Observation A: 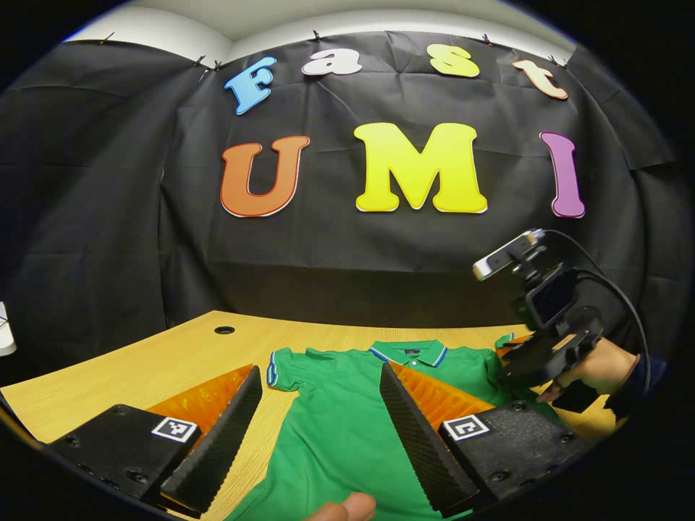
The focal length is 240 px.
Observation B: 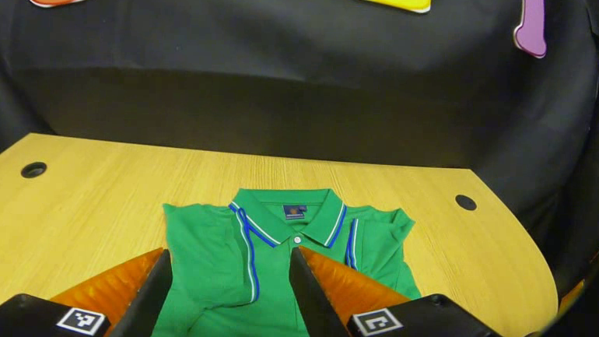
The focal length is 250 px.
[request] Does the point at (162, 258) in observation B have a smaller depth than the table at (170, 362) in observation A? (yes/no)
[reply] yes
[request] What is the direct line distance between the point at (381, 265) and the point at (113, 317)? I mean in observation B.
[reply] 0.320 m
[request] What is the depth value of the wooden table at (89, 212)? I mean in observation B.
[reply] 0.271 m
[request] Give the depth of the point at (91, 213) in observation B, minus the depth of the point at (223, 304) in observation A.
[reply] -0.394 m
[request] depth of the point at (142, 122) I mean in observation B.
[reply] 0.394 m
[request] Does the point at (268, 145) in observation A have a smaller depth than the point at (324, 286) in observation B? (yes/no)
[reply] no
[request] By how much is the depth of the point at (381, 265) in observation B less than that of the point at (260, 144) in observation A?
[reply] 0.325 m
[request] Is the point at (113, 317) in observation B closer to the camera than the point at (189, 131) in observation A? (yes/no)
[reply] yes
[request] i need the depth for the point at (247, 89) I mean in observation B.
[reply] 0.387 m
